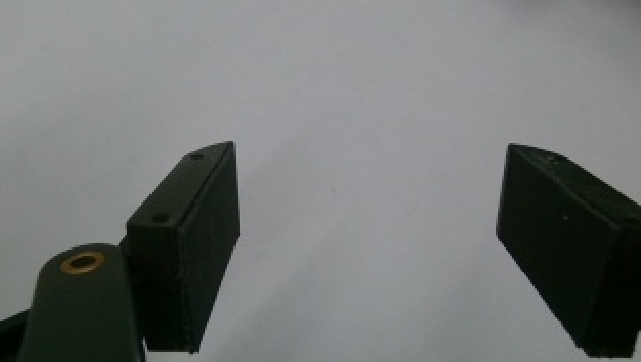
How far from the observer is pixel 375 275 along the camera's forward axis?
7.34 inches

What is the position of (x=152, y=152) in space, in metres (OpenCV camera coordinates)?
(-0.072, -0.012, 0.191)

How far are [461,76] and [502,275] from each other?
4.47 inches

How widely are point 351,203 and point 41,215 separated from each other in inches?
4.85

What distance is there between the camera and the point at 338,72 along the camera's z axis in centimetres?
23.2

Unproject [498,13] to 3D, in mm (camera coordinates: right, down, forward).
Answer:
(115, -109, 282)

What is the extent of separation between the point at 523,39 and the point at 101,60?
0.796 ft

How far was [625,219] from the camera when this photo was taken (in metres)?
0.068

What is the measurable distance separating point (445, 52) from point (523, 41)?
60mm

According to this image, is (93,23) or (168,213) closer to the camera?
(168,213)

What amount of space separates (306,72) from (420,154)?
72 mm

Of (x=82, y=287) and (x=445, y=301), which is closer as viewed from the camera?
(x=82, y=287)

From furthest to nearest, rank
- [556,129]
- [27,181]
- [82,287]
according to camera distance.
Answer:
[556,129]
[27,181]
[82,287]

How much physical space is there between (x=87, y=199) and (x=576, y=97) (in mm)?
266

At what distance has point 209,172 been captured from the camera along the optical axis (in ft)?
0.288

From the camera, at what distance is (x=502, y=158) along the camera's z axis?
22.9 centimetres

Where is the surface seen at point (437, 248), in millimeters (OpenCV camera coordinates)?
(52, 30, 198)

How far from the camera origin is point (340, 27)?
0.247 meters

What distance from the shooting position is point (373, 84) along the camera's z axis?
23.3cm

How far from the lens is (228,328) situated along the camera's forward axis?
16.5 centimetres

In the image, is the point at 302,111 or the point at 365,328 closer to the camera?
the point at 365,328

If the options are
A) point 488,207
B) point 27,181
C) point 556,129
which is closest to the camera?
point 27,181

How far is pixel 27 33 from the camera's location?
0.204 m
